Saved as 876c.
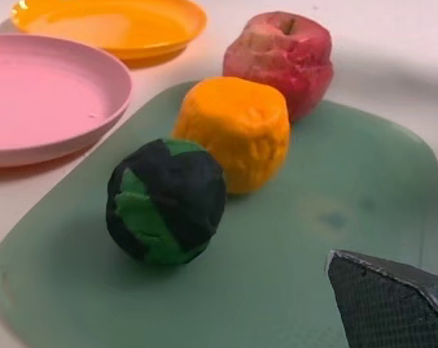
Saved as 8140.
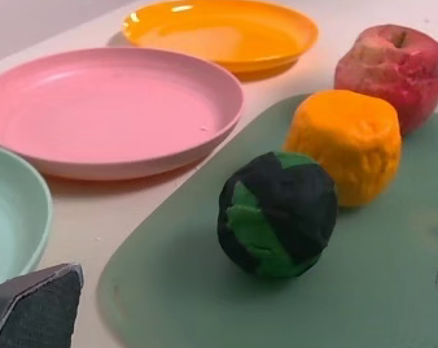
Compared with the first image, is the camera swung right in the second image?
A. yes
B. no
B. no
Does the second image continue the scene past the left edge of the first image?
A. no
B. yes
B. yes
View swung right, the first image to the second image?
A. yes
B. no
B. no
